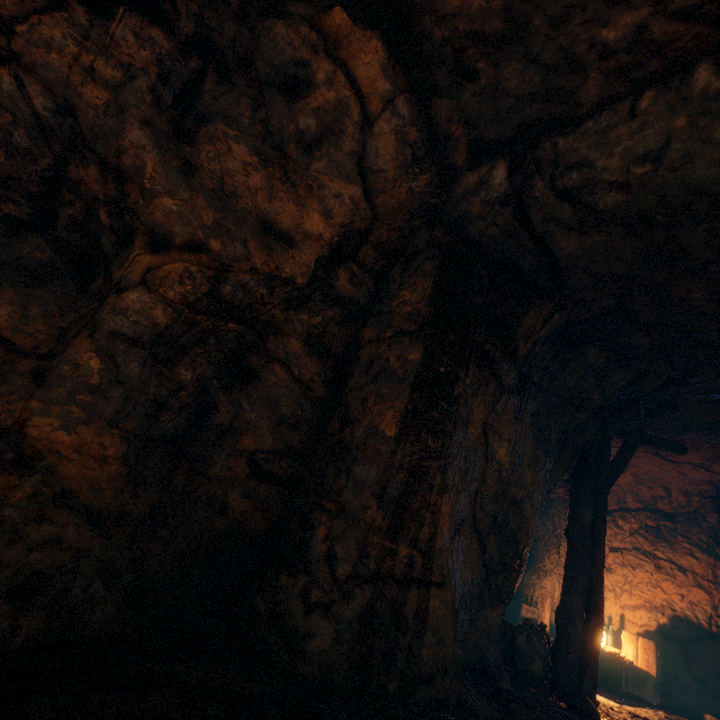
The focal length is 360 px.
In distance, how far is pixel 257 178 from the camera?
3680 mm

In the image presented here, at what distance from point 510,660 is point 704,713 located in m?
5.23

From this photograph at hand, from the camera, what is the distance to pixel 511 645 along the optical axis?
5527 mm

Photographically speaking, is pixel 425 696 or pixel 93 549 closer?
pixel 93 549

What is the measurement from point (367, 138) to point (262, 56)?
119 cm

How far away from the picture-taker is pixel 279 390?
4027 mm

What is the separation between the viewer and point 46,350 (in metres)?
2.77

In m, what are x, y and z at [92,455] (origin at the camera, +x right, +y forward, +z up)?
(-1.82, 2.46, -0.65)

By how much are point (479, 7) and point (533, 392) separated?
455 centimetres

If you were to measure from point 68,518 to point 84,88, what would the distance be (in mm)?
3447

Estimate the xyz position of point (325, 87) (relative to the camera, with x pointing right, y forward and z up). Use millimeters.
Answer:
(-325, 3410, 2584)

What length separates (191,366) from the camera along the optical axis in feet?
10.5

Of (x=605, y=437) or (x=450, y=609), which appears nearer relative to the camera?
(x=450, y=609)

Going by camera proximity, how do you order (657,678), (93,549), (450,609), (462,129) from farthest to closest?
(657,678)
(462,129)
(450,609)
(93,549)

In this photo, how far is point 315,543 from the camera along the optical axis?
3.06 m

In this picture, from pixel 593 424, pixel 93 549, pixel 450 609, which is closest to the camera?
pixel 93 549

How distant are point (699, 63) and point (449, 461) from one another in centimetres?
398

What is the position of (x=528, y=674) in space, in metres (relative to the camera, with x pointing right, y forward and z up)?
(2.41, 5.16, -4.51)

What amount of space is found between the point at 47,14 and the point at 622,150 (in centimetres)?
495

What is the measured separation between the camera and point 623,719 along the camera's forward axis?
17.2 ft

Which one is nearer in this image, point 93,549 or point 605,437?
point 93,549

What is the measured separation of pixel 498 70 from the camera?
3.39 metres

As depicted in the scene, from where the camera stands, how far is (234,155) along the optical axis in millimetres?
3619
